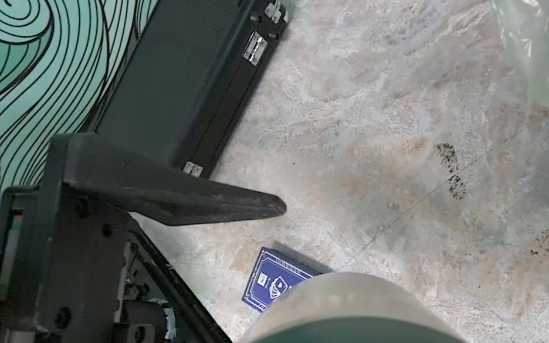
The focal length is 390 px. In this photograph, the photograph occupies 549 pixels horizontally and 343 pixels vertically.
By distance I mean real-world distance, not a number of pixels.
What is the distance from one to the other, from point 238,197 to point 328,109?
286 millimetres

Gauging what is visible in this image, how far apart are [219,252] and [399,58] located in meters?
0.293

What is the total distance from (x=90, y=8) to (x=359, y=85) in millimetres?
412

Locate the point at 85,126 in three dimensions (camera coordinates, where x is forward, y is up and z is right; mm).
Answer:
(695, 60, -285)

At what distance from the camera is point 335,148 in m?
0.433

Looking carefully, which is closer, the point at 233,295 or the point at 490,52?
the point at 490,52

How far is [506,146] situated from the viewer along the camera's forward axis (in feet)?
1.046

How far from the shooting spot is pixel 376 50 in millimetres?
439

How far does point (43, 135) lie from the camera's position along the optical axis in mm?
672

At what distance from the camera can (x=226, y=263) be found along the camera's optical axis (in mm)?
480

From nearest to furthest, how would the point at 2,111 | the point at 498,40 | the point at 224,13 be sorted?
the point at 498,40
the point at 224,13
the point at 2,111

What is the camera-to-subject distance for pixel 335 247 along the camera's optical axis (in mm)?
394

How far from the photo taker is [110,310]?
18.5cm

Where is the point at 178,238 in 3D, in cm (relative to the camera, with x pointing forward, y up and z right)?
(54.5, -8.6, -12.1)

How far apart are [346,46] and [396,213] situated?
0.657 feet

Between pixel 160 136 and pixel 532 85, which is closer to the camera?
pixel 532 85

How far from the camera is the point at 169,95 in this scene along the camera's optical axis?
0.548 metres

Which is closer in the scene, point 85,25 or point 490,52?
point 490,52

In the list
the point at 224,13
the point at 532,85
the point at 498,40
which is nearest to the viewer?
the point at 532,85

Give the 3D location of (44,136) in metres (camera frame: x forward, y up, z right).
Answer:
(0.672, 0.041, -0.333)

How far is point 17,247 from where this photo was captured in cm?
16.1

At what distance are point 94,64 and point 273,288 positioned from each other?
17.70 inches

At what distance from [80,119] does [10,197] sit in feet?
1.830
